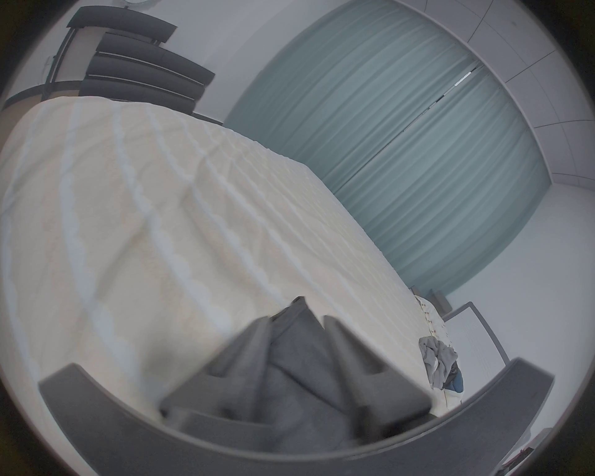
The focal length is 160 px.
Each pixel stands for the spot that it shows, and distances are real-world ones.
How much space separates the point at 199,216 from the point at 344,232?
567 mm

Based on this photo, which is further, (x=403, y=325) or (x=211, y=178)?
(x=403, y=325)

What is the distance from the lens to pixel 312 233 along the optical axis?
39.2 cm

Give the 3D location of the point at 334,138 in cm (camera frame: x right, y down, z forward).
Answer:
(34.4, -90.1, 129.6)

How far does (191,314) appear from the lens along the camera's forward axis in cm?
11.1

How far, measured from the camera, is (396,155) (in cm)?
114.9

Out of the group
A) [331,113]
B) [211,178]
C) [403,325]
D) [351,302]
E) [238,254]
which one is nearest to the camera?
[238,254]

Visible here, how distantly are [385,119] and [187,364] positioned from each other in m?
1.73

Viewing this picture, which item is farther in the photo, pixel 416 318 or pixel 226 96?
pixel 226 96

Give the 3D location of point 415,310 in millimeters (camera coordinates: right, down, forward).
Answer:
(754, 458, 831)

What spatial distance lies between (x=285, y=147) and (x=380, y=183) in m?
0.97

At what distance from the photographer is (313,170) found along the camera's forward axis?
144.7 centimetres

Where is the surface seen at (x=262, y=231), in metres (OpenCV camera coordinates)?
(-0.054, -0.011, 0.252)

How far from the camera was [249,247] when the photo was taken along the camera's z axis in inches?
8.27

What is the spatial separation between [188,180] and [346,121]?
152.4 centimetres

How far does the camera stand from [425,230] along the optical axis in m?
1.24

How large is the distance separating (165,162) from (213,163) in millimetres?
104

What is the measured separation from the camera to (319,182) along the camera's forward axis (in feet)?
3.68

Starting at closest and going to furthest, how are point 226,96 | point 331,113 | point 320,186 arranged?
1. point 320,186
2. point 331,113
3. point 226,96

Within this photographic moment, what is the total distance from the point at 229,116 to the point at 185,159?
207.5cm

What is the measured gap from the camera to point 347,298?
0.31 metres

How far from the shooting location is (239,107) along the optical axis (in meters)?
1.55

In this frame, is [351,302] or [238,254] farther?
[351,302]
